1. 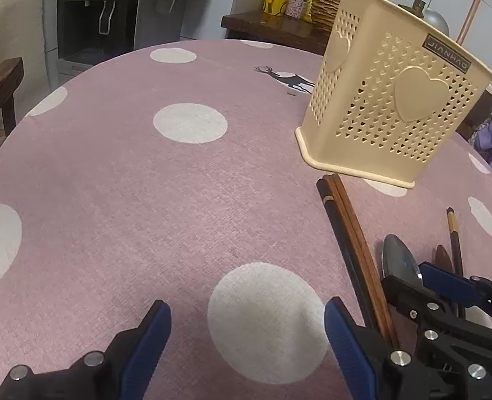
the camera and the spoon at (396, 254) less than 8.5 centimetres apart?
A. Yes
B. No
B

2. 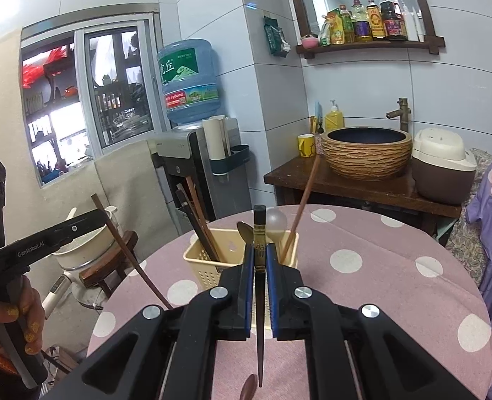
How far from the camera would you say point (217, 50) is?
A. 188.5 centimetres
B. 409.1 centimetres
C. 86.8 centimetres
C

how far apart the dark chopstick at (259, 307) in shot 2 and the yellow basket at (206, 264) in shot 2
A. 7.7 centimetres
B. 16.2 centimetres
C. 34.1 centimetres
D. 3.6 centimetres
B

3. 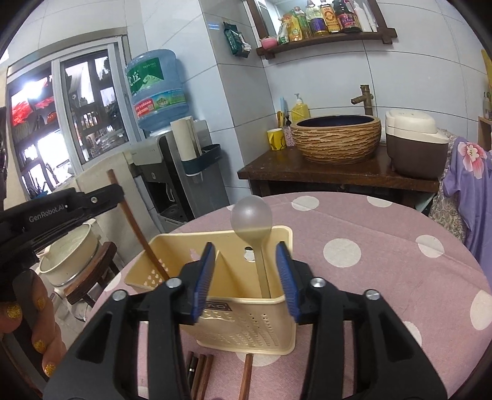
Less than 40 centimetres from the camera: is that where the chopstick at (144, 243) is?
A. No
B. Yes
B

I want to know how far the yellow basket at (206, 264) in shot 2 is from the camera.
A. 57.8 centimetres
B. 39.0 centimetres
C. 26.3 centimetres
C

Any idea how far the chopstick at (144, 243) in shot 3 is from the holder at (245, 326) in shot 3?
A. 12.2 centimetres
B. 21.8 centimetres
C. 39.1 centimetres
A

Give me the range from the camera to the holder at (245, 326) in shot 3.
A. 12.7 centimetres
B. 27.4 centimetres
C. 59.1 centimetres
A

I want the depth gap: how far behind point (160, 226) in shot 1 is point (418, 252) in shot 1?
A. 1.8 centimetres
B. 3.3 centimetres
B

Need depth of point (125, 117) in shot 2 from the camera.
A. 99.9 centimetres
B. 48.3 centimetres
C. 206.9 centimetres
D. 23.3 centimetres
A

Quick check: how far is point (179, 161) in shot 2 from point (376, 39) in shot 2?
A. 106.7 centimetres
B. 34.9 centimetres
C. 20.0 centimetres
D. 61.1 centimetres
A

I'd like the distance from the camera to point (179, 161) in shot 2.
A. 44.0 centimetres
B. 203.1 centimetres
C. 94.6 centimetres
C

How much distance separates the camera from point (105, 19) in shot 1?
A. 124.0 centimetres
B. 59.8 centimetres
B

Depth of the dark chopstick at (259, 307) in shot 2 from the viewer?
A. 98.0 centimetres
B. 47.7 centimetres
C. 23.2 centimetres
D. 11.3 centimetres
D

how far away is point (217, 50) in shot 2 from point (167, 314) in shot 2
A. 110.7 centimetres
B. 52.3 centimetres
A

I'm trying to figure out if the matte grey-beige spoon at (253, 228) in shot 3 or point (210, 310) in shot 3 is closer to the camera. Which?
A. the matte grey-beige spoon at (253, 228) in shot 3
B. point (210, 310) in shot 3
B

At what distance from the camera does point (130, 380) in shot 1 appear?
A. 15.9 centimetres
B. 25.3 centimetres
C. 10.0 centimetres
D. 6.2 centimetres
D

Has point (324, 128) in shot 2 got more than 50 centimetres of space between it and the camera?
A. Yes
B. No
A

